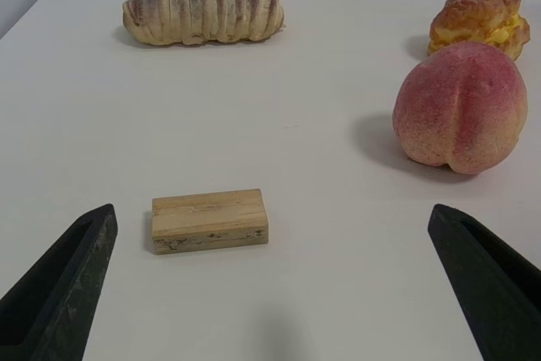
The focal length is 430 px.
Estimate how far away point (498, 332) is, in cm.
8.9
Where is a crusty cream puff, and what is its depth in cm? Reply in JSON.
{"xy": [479, 18], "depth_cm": 33.9}
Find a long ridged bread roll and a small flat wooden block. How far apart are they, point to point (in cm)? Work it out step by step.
Long ridged bread roll: pixel (203, 14), depth ≈ 39.3 cm
Small flat wooden block: pixel (209, 221), depth ≈ 22.6 cm
Difference across the image ≈ 19.0 cm
Depth difference = 39.3 − 22.6 = 16.7 cm
Distance = √(difference across the image² + depth difference²) = √(19.0² + 16.7²) = 25.3 cm
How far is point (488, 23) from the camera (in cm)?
33.7
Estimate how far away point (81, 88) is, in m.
0.36
